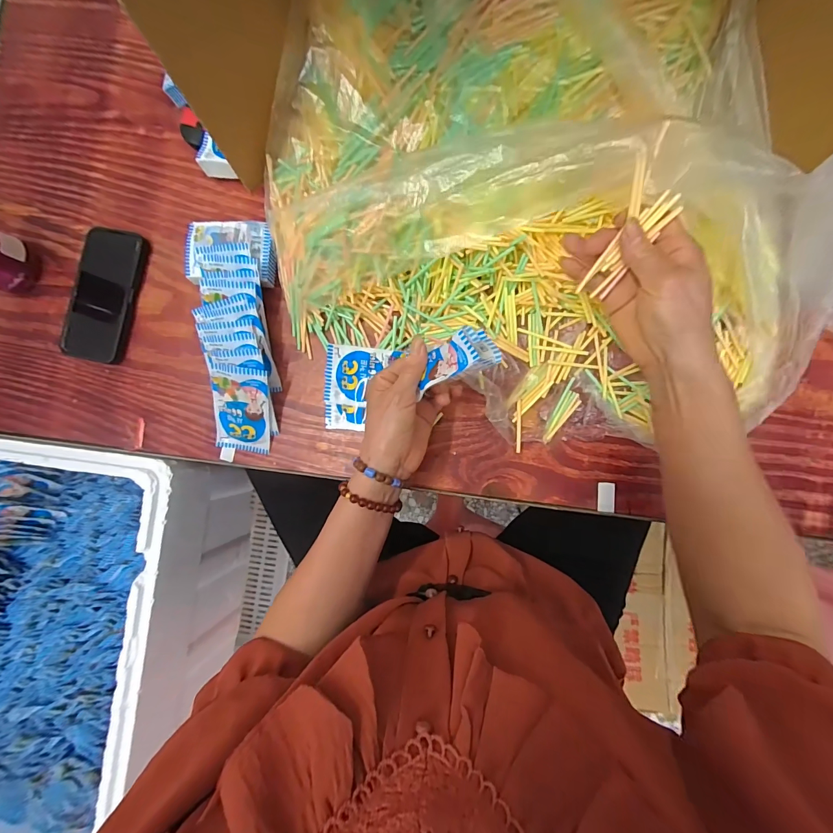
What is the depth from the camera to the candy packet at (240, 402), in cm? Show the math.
Edge pixels: (238, 366), (246, 451)
Actual size across the line of sight ≈ 9.9 cm
Size in pixels = √((246 − 238)² + (451 − 366)²) = 85 px
Focal length ≈ 380 px
Distance from the camera = focal length × actual size / size in pixels = 380 × 9.9 / 85 = 44.3 cm
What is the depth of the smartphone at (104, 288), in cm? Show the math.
Edge pixels: (120, 230), (87, 360)
Actual size across the line of sight ≈ 17.4 cm
Size in pixels = √((120 − 87)² + (360 − 230)²) = 134 px
Distance from the camera = focal length × actual size / size in pixels = 380 × 17.4 / 134 = 49.3 cm
